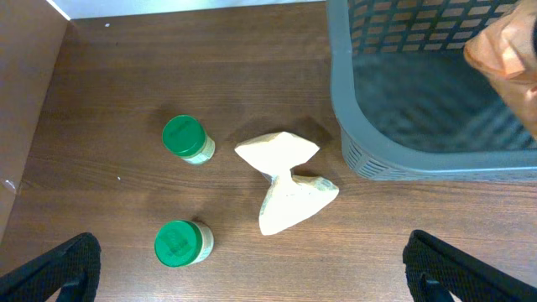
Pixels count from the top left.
Which way does the white pouch at (277, 151) slide in the picture if it's pulled away from the bottle at (187, 141), left or right?
right

Ignoring the half of the frame that the bottle at (187, 141) is missing from, which half remains to look at, right or left?
left

